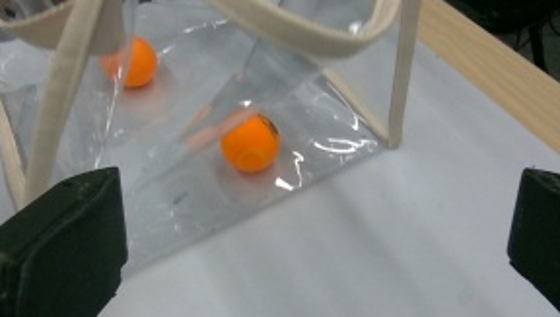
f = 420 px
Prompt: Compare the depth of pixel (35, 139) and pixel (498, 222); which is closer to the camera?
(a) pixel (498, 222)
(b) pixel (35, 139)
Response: (b)

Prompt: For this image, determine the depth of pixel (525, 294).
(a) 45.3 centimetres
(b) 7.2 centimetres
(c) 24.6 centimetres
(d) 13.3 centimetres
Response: (c)

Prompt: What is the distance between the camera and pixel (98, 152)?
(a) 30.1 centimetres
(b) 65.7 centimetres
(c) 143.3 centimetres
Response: (a)

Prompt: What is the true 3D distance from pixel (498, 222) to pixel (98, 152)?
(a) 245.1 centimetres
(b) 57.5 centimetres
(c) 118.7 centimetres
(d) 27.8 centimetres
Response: (d)

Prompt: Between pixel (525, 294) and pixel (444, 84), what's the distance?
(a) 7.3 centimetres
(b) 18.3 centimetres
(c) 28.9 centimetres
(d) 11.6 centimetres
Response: (b)

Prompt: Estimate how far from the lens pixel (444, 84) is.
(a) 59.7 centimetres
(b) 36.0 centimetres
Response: (b)

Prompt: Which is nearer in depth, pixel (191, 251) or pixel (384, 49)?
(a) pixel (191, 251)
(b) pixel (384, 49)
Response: (a)

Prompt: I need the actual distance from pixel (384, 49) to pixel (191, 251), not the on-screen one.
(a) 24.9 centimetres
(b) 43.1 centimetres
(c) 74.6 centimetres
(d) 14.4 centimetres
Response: (a)

